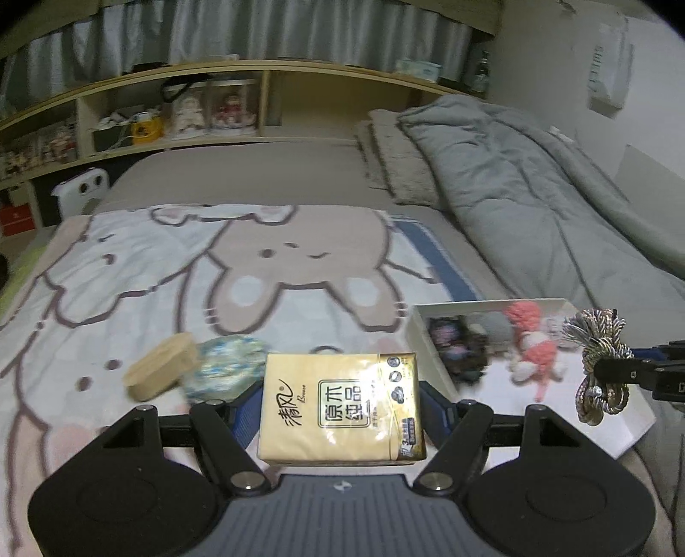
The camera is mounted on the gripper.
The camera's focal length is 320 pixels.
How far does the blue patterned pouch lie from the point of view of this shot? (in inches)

About 11.5 in.

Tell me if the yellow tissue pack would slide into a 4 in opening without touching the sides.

Yes

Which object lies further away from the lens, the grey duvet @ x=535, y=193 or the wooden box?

The grey duvet sits farther back.

